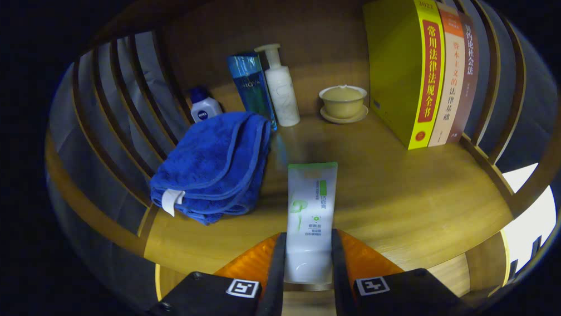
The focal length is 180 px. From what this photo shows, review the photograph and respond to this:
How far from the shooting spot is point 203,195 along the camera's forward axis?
197 millimetres

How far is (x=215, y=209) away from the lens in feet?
0.635

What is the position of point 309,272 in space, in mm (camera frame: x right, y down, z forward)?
(16, 89, 99)

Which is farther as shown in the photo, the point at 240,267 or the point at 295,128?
the point at 295,128

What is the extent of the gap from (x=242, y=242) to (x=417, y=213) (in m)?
0.203

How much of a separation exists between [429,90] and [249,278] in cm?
27.9

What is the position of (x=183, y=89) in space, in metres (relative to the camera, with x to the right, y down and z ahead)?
(-0.235, -0.183, 0.357)

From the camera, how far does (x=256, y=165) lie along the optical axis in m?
0.235

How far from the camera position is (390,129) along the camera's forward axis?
0.282 metres

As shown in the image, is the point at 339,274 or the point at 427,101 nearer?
the point at 339,274

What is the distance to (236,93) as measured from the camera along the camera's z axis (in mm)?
368

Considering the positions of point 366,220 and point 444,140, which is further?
point 444,140

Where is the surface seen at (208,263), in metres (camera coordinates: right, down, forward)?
(-0.093, 0.141, 0.172)

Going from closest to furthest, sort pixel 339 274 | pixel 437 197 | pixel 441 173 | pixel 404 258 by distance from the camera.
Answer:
1. pixel 339 274
2. pixel 404 258
3. pixel 437 197
4. pixel 441 173

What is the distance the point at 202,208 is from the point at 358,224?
6.95 inches

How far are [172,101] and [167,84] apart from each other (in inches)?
1.87

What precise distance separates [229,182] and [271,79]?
0.694ft

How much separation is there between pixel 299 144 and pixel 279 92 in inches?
4.47

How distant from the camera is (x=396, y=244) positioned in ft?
0.439

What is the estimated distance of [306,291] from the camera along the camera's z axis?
127mm

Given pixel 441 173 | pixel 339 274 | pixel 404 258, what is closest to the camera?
pixel 339 274

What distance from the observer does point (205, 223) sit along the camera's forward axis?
0.213 m

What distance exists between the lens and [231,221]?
0.706 feet
